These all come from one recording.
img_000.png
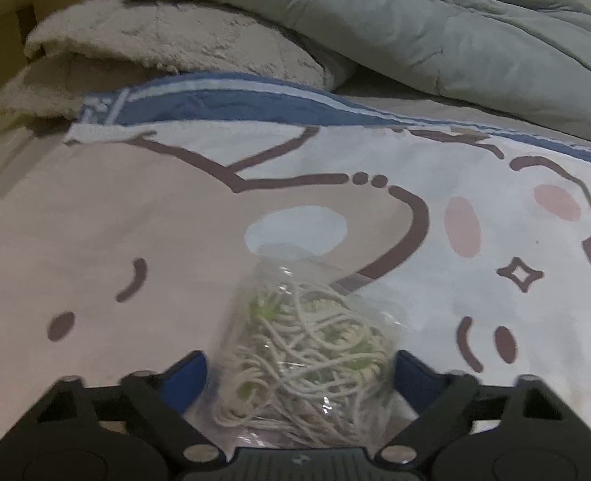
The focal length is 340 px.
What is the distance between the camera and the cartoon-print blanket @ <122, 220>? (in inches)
About 8.8 inches from the camera.
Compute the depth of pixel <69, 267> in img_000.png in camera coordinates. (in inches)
Roughly 7.4 inches.
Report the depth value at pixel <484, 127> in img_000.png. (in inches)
The depth is 13.9 inches.
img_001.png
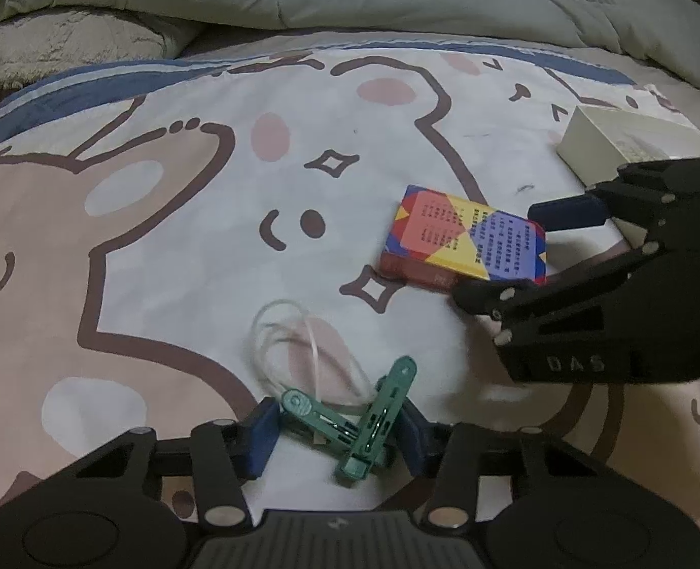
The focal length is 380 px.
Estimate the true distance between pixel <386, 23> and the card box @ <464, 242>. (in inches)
The distance is about 16.9 inches.
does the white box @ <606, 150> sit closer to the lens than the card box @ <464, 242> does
No.
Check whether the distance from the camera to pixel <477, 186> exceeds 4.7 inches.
Yes.
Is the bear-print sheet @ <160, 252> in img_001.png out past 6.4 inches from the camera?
Yes.
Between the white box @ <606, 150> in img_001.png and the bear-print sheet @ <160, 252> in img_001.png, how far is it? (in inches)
Looks like 12.6 inches.
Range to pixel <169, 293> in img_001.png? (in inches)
Close to 7.7 inches.
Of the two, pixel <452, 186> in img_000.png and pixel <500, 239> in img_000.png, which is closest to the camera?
Pixel <500, 239> in img_000.png is nearer.
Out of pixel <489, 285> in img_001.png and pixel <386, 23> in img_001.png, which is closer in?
I'd say pixel <489, 285> in img_001.png.
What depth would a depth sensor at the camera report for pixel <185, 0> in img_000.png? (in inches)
Around 12.3 inches.
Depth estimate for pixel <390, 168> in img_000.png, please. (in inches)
Estimated at 9.9 inches.
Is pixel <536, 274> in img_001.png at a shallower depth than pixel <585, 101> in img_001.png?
Yes.
